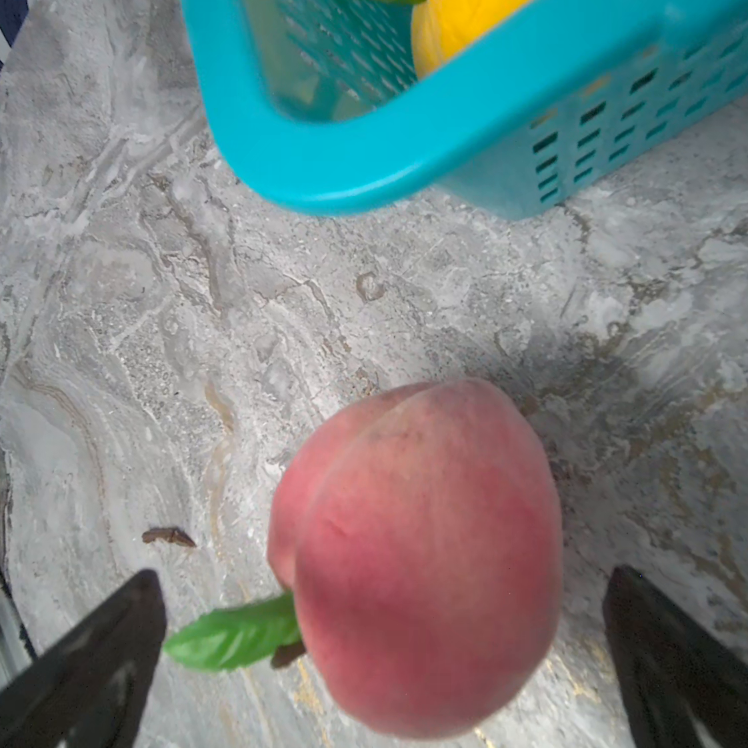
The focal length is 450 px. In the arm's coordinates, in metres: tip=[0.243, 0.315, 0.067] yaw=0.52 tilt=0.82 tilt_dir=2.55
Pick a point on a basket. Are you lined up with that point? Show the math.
Basket: at (655, 33)
Spot straight below the gripper: (391, 595)
Error right in the picture ≈ 0.054 m
Error up in the picture ≈ 0.070 m
Picture right, in the arm's axes = (cos(yaw), sin(yaw)) = (cos(0.52), sin(0.52)) = (0.868, 0.497)
Picture up, in the arm's axes = (-sin(yaw), cos(yaw)) = (-0.497, 0.868)
Move = error right · picture right + error up · picture up = 0.054 · (0.868, 0.497) + 0.070 · (-0.497, 0.868) = (0.012, 0.088) m
New position = tip + move = (0.243, 0.315) + (0.012, 0.088) = (0.255, 0.403) m
Distance to move = √(0.012² + 0.088²) = 0.089 m
Lined up (within 0.02 m)? 0.089 ≥ 0.02, so no
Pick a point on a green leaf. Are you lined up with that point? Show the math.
Green leaf: at (233, 638)
Spot straight below the gripper: (391, 595)
Error right in the picture ≈ -0.036 m
Error up in the picture ≈ -0.011 m
Picture right, in the arm's axes = (cos(yaw), sin(yaw)) = (cos(0.52), sin(0.52)) = (0.868, 0.497)
Picture up, in the arm's axes = (-sin(yaw), cos(yaw)) = (-0.497, 0.868)
Move = error right · picture right + error up · picture up = -0.036 · (0.868, 0.497) + (-0.011) · (-0.497, 0.868) = (-0.026, -0.027) m
New position = tip + move = (0.243, 0.315) + (-0.026, -0.027) = (0.217, 0.288) m
Distance to move = √((-0.026)² + (-0.027)²) = 0.037 m
Lined up (within 0.02 m)? 0.037 ≥ 0.02, so no
